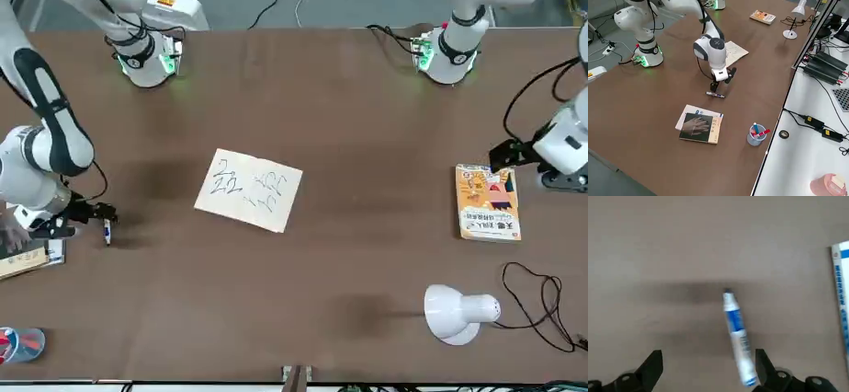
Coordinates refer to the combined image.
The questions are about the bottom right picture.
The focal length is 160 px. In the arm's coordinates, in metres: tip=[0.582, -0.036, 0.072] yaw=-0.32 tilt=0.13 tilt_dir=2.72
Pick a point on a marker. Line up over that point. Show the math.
Marker: pixel (738, 337)
Spot straight below the gripper: (719, 328)
Error right in the picture: about 0.027 m
Error up in the picture: about -0.009 m
Picture right, in the arm's axes = (cos(yaw), sin(yaw)) = (cos(-0.32), sin(-0.32)) = (0.949, -0.315)
Picture up, in the arm's axes = (-sin(yaw), cos(yaw)) = (0.315, 0.949)
Move = error right * picture right + error up * picture up = 0.027 * (0.949, -0.315) + (-0.009) * (0.315, 0.949) = (0.023, -0.017) m
Target = tip + move = (0.582, -0.036) + (0.023, -0.017) = (0.605, -0.053) m
Length of the move = sqrt(0.023^2 + (-0.017)^2) = 0.029 m
Already lined up (within 0.02 m)? 0.029 >= 0.02, so no
